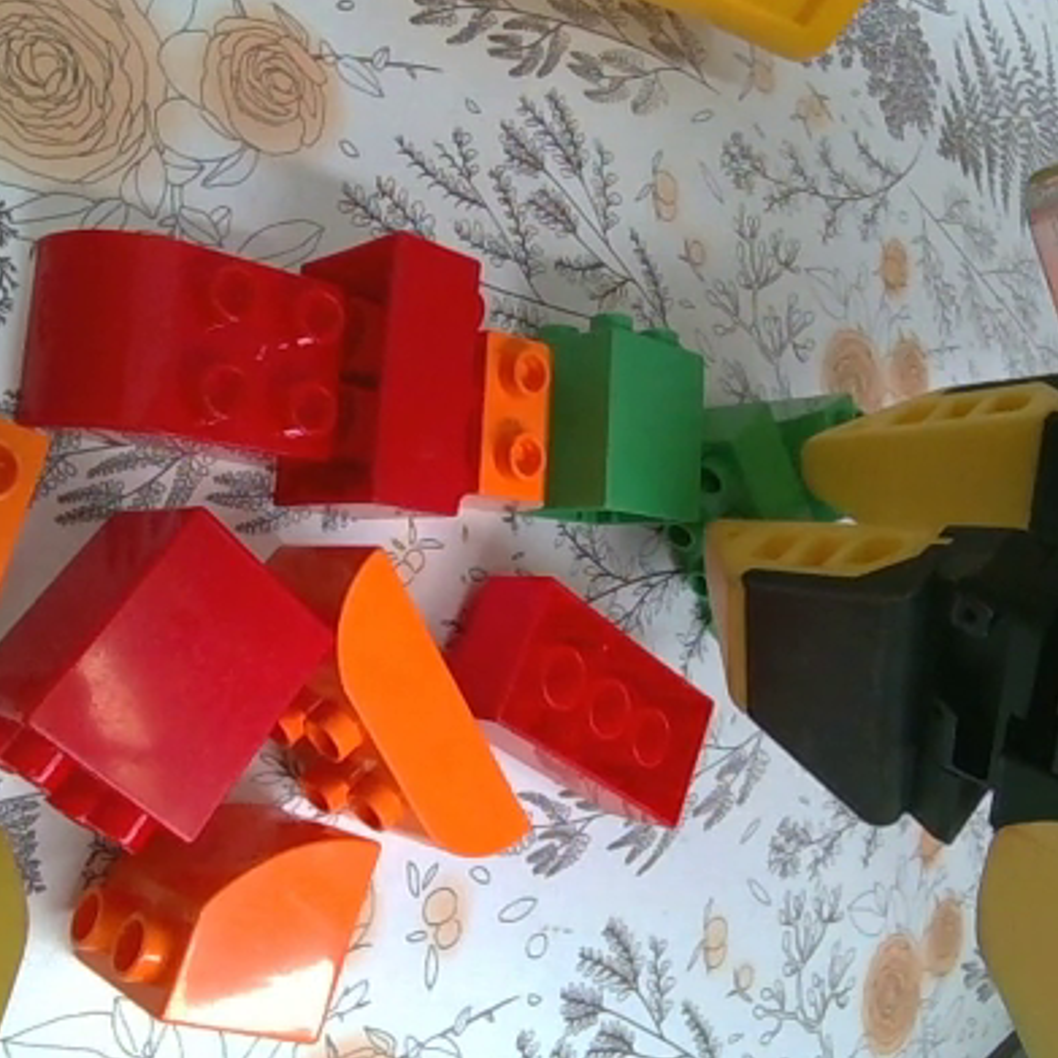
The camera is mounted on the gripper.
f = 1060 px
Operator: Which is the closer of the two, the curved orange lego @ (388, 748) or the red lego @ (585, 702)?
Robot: The curved orange lego is closer.
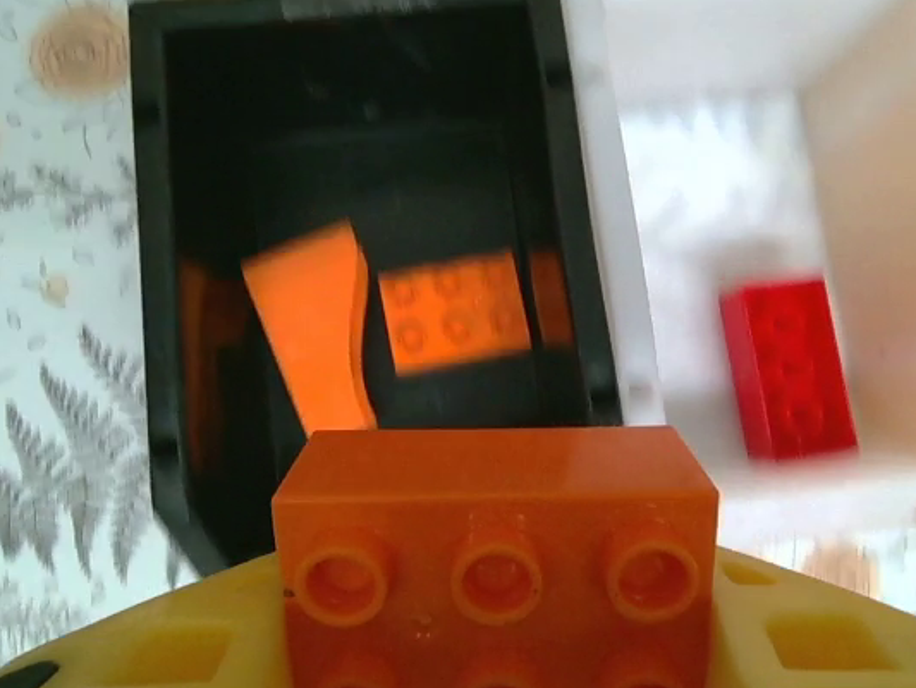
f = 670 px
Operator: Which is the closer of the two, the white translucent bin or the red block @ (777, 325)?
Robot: The red block is closer.
